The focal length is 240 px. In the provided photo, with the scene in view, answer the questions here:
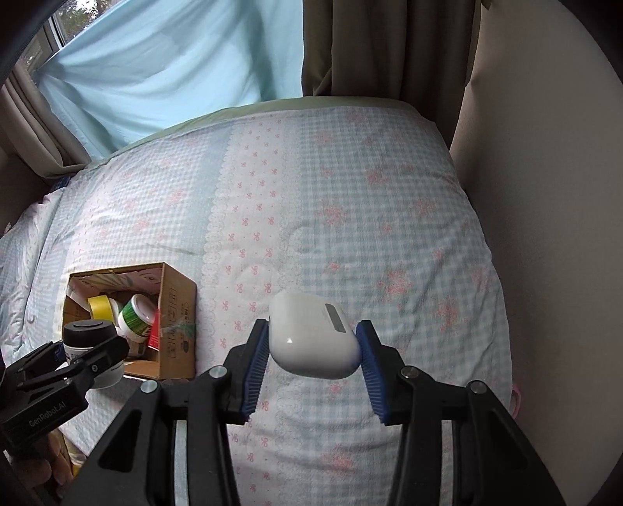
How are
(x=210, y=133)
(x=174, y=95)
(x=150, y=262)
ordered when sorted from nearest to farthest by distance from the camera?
(x=150, y=262) → (x=210, y=133) → (x=174, y=95)

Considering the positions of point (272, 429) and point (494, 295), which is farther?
point (494, 295)

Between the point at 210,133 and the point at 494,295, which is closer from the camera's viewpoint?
the point at 494,295

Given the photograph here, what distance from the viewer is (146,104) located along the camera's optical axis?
65.5cm

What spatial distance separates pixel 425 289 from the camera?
1.099 ft

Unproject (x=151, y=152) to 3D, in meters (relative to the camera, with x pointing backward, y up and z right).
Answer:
(-0.558, 0.355, -0.503)

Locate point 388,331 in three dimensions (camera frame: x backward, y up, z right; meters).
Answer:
(-0.323, -0.094, 0.110)

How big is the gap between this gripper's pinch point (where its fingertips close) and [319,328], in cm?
3.0

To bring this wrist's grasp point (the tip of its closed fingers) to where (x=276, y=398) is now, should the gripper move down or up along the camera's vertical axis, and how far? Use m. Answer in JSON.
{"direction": "down", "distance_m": 0.155}

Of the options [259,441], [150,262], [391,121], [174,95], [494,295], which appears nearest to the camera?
[259,441]

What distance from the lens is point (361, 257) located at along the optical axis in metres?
0.370

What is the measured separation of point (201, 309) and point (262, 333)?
1.045 ft

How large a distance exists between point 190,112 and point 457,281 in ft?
3.593

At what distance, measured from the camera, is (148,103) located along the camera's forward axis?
654mm

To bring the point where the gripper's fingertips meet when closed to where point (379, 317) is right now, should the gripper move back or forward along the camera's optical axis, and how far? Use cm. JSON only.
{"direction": "forward", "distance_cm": 20.5}

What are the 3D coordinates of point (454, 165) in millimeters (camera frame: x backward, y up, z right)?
(-650, 342, 482)

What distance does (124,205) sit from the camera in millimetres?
491

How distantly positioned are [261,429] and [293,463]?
0.071m

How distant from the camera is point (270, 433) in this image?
0.924ft

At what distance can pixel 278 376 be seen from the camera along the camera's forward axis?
32.1cm

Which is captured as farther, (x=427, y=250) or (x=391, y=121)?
(x=391, y=121)

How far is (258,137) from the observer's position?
0.511 metres

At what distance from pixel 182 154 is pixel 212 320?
18.42 inches

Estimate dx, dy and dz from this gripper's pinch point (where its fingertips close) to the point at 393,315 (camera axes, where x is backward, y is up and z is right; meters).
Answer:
(-0.202, -0.035, 0.117)

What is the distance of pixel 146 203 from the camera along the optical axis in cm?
47.7

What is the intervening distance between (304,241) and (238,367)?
0.325m

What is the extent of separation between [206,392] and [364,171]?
457mm
